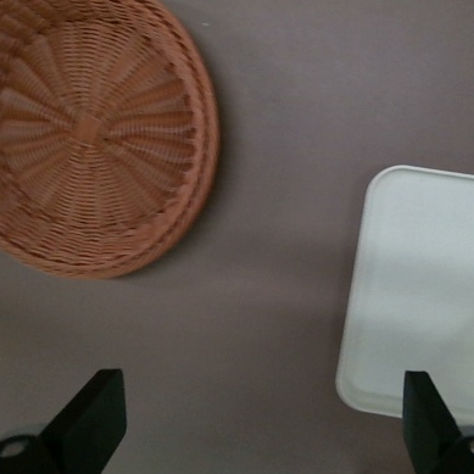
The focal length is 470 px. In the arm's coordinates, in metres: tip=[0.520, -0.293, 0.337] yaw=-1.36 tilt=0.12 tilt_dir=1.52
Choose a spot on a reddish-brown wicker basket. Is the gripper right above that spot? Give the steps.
Reddish-brown wicker basket: at (76, 123)
Where the gripper would land: (328, 231)
Error right in the picture ~ -0.260 m
Error up in the picture ~ 0.116 m
Picture right, in the arm's axes = (cos(yaw), sin(yaw)) = (cos(-1.36), sin(-1.36)) = (0.209, -0.978)
Picture up, in the arm's axes = (-sin(yaw), cos(yaw)) = (0.978, 0.209)
Move = error right * picture right + error up * picture up = -0.260 * (0.209, -0.978) + 0.116 * (0.978, 0.209) = (0.059, 0.279) m
Goal = tip + move = (0.520, -0.293) + (0.059, 0.279) = (0.579, -0.014) m
Distance to move = sqrt(0.059**2 + 0.279**2) = 0.285 m
Lined up (within 0.02 m)? 0.285 >= 0.02, so no
